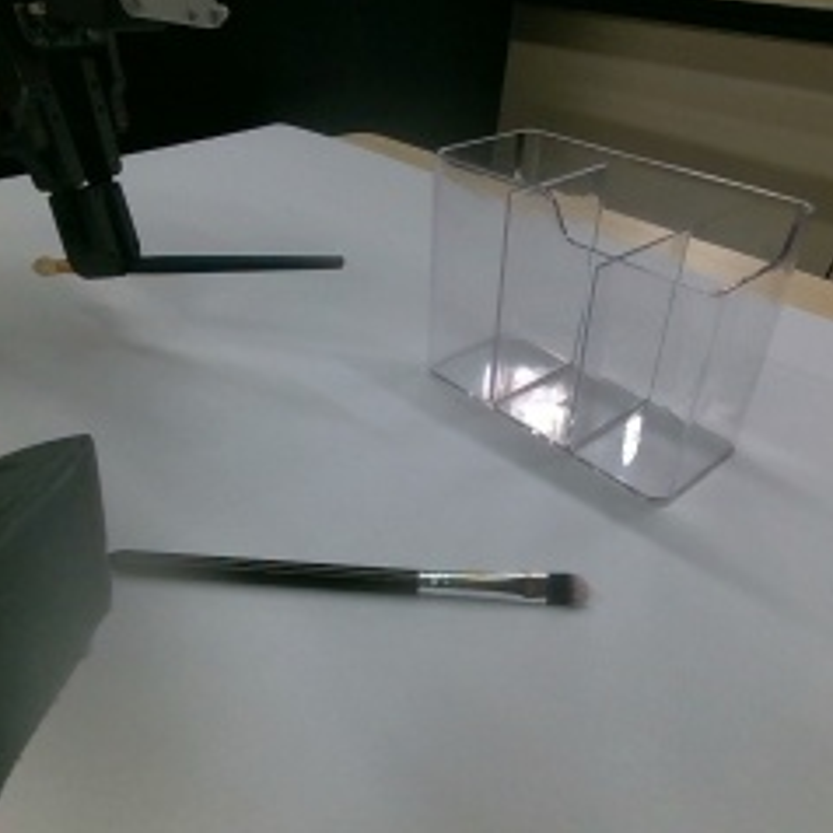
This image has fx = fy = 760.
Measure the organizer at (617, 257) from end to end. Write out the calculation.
True span ≈ 13.0 cm
Edge pixels: (435, 266), (762, 359)
Span in the image = √((762 − 435)² + (359 − 266)²) = 340 px
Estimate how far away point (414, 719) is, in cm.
20.3
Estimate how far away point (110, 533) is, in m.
0.261
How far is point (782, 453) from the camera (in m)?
0.304
